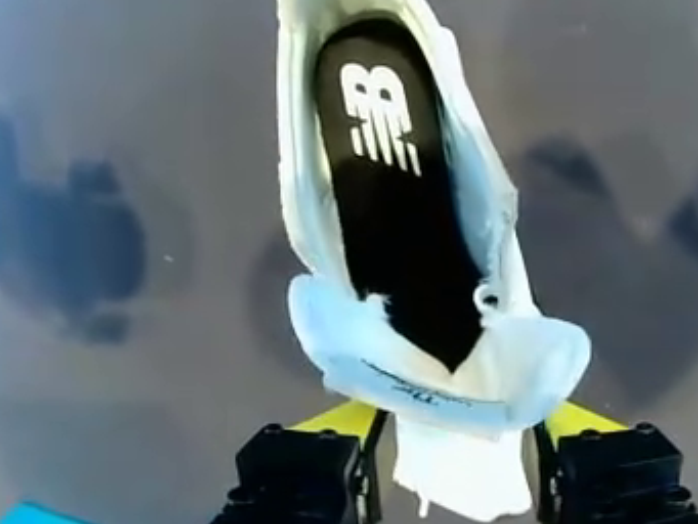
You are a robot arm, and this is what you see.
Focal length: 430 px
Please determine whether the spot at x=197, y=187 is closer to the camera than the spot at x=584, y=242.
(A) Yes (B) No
(B) No
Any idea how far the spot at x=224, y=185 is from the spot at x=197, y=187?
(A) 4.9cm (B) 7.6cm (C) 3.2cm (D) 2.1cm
(D) 2.1cm
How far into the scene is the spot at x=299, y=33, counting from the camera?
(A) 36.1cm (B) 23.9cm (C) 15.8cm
(C) 15.8cm
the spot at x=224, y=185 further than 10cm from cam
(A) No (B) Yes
(B) Yes
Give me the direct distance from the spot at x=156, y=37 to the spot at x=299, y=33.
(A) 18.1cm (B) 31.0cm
(A) 18.1cm
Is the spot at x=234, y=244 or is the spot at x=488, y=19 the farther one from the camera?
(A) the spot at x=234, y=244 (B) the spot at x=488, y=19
(A) the spot at x=234, y=244
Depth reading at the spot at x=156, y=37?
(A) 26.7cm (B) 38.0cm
(A) 26.7cm
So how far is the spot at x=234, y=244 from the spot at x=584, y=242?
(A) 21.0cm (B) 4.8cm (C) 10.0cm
(A) 21.0cm
